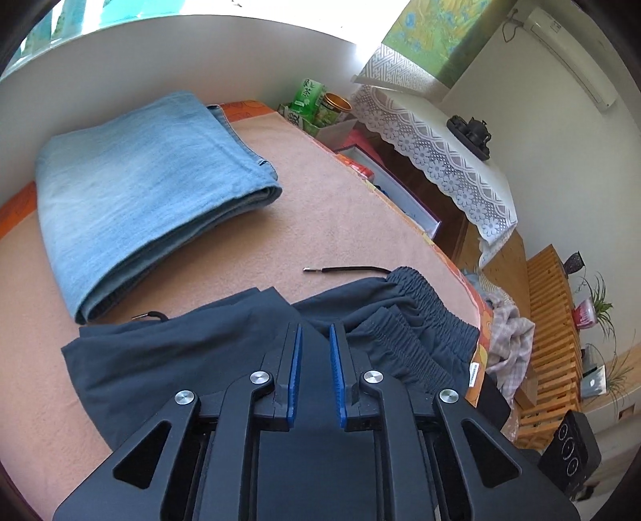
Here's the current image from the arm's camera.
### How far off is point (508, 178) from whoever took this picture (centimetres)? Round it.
132 centimetres.

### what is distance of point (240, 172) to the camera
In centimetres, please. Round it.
23 centimetres.

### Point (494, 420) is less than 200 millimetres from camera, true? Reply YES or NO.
NO.

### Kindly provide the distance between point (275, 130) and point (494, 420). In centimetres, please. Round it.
87 centimetres.

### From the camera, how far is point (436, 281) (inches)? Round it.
13 inches.

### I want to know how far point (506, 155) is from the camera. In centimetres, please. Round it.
125 centimetres.

